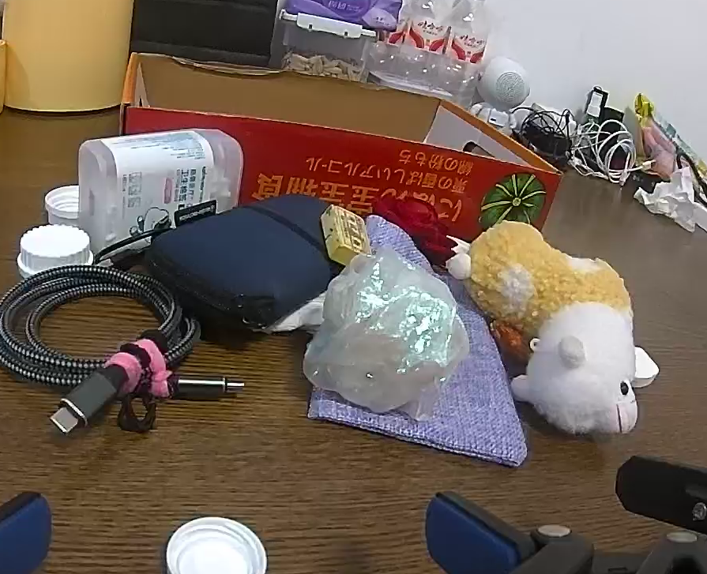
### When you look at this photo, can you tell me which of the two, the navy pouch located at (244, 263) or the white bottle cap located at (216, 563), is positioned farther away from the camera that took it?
the navy pouch

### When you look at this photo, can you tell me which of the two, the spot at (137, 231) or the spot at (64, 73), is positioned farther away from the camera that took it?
the spot at (64, 73)

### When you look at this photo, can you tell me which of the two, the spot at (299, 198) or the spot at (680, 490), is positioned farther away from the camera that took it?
the spot at (299, 198)

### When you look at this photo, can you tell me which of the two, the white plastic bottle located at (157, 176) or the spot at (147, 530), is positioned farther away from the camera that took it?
the white plastic bottle located at (157, 176)

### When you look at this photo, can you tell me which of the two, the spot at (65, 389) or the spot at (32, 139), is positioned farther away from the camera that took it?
the spot at (32, 139)

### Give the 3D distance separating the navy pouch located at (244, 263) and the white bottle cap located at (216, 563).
5.4 inches

